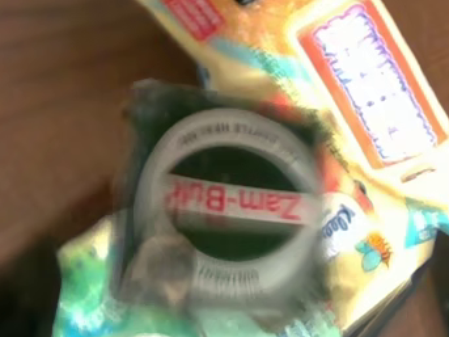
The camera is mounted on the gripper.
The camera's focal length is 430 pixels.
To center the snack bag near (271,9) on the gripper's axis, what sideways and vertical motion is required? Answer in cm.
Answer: 1.7cm right, 3.1cm up.
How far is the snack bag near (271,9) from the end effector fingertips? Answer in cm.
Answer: 14.4cm.
